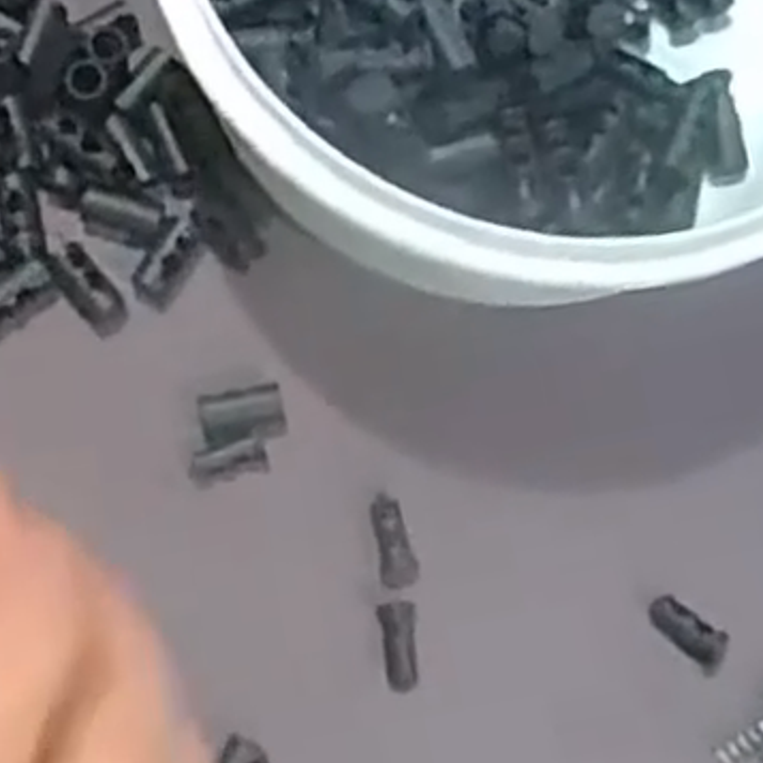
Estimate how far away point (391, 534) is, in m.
0.314
